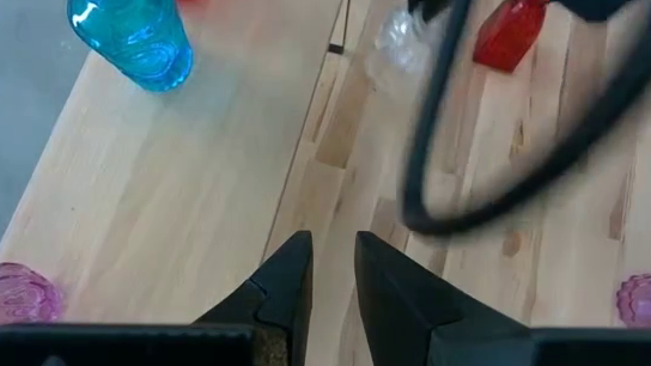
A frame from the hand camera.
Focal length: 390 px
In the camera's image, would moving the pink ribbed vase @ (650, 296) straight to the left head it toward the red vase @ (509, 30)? yes
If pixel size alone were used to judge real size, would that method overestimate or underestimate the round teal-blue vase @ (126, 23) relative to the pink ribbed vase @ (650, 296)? overestimate
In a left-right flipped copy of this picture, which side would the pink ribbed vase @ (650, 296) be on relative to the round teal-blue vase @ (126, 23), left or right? left
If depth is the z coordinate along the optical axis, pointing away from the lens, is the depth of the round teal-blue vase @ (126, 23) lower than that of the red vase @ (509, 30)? yes
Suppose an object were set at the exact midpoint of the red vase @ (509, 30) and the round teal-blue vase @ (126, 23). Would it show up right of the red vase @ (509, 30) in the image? no
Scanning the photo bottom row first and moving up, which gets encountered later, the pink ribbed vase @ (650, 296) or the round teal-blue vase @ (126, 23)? the round teal-blue vase
